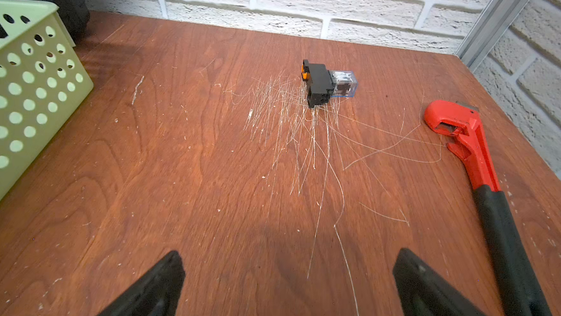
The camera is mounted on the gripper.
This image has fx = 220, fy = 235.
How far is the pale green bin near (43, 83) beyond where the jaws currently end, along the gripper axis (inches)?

5.4

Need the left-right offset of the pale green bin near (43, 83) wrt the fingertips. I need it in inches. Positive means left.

8.7

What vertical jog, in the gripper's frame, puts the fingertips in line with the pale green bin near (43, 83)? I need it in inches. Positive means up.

1.6

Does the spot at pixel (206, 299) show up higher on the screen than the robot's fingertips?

no

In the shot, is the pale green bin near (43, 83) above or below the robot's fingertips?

above

